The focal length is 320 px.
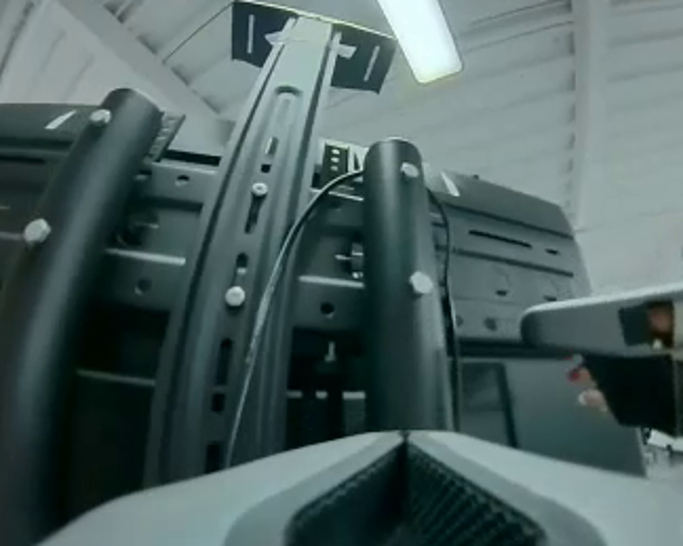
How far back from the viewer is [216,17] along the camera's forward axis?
49.89 inches

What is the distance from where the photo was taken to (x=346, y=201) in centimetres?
26.9

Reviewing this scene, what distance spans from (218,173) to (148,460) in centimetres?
20.3

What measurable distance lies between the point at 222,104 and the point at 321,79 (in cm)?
172.8

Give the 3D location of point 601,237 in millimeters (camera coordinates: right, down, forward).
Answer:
(2433, -354, 2392)

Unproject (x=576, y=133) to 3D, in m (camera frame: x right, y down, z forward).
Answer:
(1.452, -0.904, 1.583)

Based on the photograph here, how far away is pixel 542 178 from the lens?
6.704 ft

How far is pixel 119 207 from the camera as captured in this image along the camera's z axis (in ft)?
0.65

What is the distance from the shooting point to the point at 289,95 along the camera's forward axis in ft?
1.01

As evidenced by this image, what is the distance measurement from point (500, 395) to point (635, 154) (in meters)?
2.45

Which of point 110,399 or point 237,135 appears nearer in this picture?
point 110,399

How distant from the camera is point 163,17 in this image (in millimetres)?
1242

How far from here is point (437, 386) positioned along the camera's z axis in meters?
0.16

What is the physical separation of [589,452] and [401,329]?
0.35 m

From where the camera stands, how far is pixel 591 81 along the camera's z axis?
1.14 metres

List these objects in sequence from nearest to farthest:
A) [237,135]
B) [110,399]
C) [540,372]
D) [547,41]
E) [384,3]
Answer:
1. [110,399]
2. [237,135]
3. [540,372]
4. [384,3]
5. [547,41]

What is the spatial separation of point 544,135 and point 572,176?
509mm

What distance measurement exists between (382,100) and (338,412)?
1829mm

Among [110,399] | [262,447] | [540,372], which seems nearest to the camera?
[262,447]

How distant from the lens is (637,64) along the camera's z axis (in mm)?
1082

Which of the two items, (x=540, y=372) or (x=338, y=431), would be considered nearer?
(x=338, y=431)

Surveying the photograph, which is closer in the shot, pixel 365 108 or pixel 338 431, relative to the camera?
pixel 338 431

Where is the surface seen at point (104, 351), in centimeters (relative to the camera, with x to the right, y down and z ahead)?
(-17.2, 5.5, 20.7)
